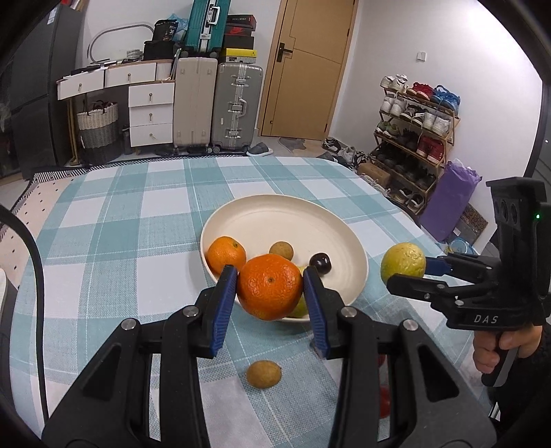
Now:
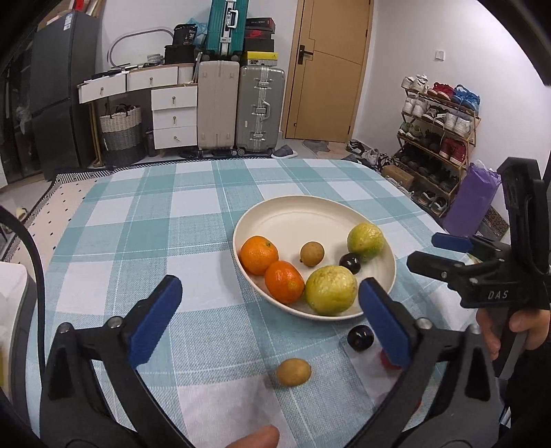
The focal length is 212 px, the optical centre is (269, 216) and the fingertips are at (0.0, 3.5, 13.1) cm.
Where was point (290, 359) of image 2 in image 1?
[260, 362]
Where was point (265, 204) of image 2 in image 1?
[234, 203]
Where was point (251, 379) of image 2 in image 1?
[221, 381]
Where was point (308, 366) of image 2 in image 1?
[279, 368]
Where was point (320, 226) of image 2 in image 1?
[290, 225]
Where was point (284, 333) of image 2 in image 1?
[254, 335]
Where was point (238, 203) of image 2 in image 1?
[207, 202]
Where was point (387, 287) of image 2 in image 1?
[358, 287]
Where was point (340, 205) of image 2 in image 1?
[311, 204]
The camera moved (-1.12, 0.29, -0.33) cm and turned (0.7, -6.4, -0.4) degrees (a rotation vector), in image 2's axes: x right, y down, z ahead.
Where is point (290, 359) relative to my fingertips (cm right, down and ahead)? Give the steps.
Same point in image 1: (260, 362)
Lens distortion: too large to triangulate
Depth by eye: about 15.6 cm
Right of the camera: about 1.9 cm
Down from the camera: about 12.8 cm
From the fingertips = (right, down, depth) - fingertips = (1.9, 12.8, 15.6) - (0.0, 3.5, 13.1) = (1.9, 9.3, 2.5) cm
Is that point where the fingertips would close? no
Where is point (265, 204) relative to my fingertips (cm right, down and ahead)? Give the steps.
Same point in image 1: (234, 203)
Lens distortion: small
Without the rotation = (234, 203) rotated by (-0.7, 6.4, 0.4) degrees = (258, 206)
Parallax in x = 258 - 265 = -7 px, too small to triangulate
Depth by eye: about 33.9 cm
Right of the camera = (x - centre x) * depth / focal length = (265 - 269) * 33.9 / 212 = -0.6 cm
Down from the camera = (y - centre y) * depth / focal length = (204 - 216) * 33.9 / 212 = -1.9 cm
From the fingertips = (right, down, depth) - fingertips = (-0.6, -1.9, 33.9) - (0.0, 3.5, 13.1) = (-0.6, -5.4, 20.8) cm
Is that point where the fingertips would close? no
